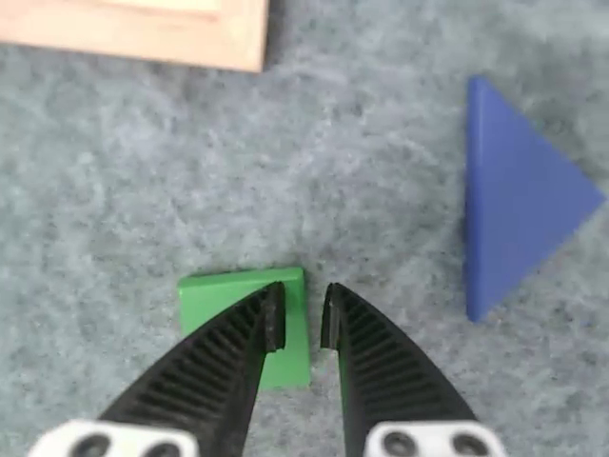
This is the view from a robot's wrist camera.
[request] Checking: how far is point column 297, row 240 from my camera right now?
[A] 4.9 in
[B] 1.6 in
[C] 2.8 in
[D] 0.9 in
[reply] [A]
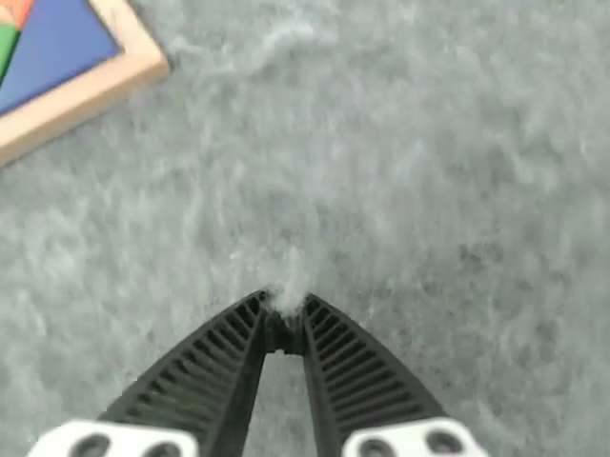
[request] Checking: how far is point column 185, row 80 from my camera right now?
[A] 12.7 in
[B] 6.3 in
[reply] [B]
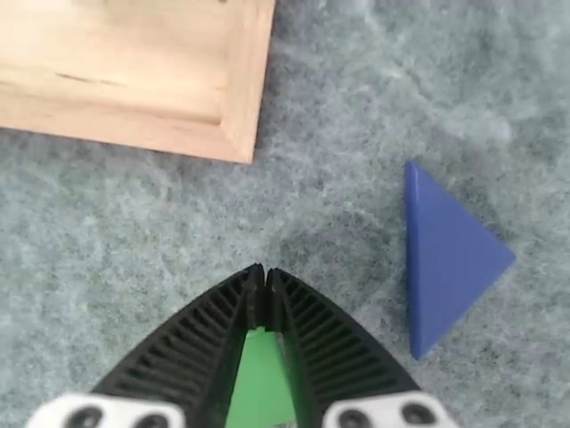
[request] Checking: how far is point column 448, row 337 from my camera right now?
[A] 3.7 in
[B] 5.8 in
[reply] [B]
